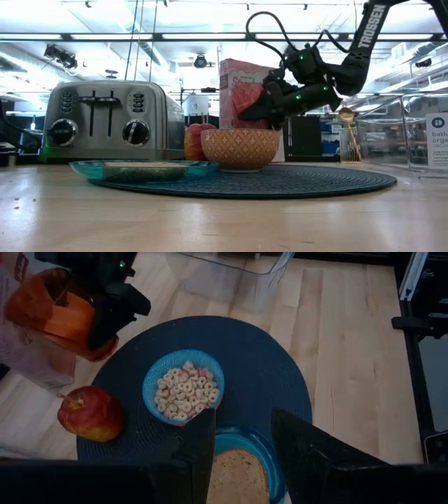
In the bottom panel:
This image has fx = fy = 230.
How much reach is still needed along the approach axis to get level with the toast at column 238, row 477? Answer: Around 5.8 inches
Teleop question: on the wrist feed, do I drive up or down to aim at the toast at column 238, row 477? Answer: Down
